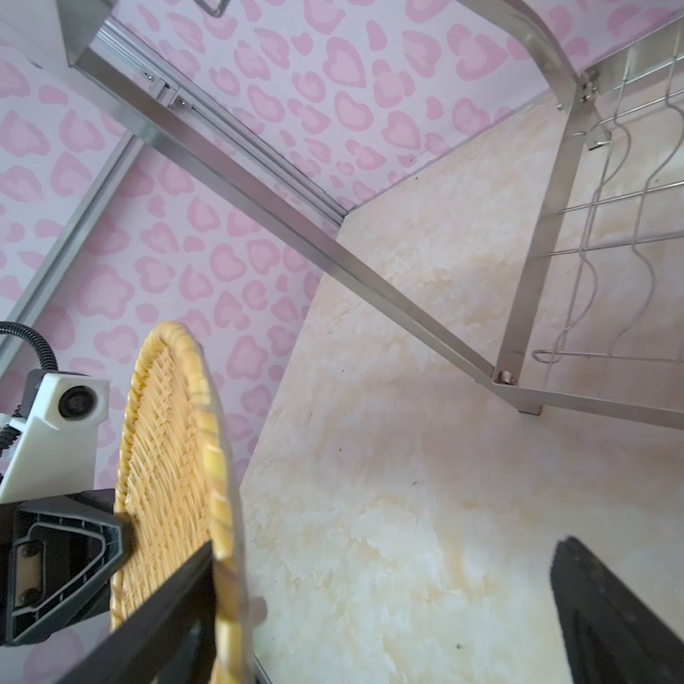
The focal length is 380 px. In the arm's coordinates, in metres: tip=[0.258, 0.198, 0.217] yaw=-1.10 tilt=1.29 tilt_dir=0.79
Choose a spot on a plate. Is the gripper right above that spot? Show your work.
Plate: pixel (166, 450)
Where the gripper would land: (678, 627)
Error right in the image ≈ -0.110 m
Error up in the image ≈ 0.053 m
Image right, in the arm's axes = (cos(yaw), sin(yaw)) = (cos(-1.10), sin(-1.10)) = (0.454, -0.891)
Image up, in the arm's axes = (-sin(yaw), cos(yaw)) = (0.891, 0.454)
Move = error right · image right + error up · image up = -0.110 · (0.454, -0.891) + 0.053 · (0.891, 0.454) = (-0.003, 0.122) m
Goal = tip + move = (0.258, 0.198) + (-0.003, 0.122) = (0.255, 0.320) m
Distance to move = √((-0.003)² + 0.122²) = 0.122 m
Lined up (within 0.02 m)? 0.122 ≥ 0.02, so no
